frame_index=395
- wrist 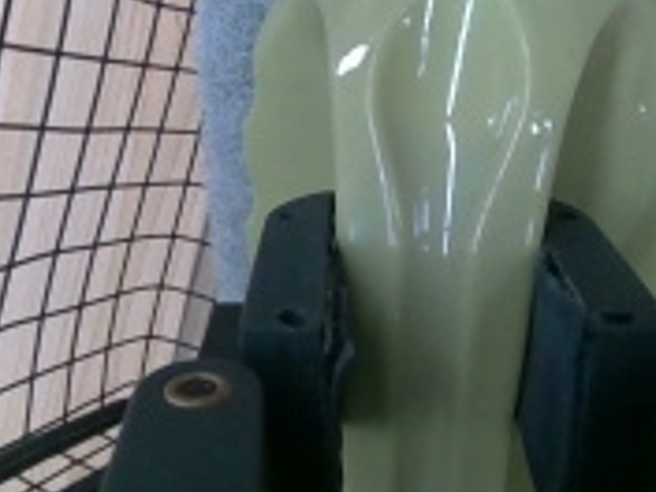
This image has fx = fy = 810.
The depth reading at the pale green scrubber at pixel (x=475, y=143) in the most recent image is 9.0 cm.
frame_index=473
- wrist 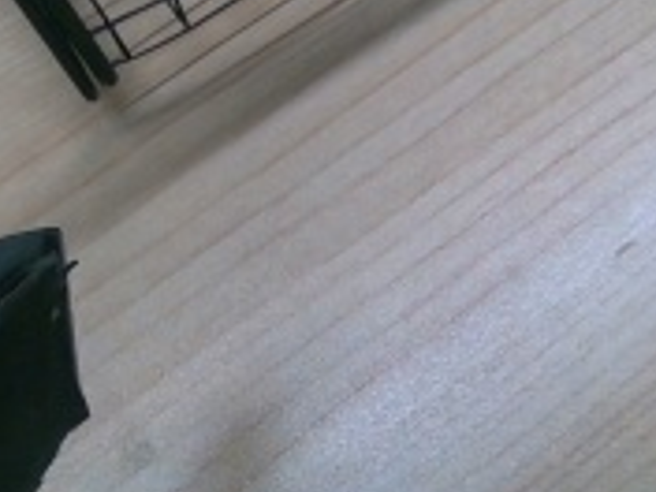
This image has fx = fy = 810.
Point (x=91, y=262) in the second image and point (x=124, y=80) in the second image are 4.0 cm apart.
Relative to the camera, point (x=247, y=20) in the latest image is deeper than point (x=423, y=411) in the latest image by 3.4 cm.
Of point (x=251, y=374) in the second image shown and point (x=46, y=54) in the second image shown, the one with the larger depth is point (x=46, y=54) in the second image shown.
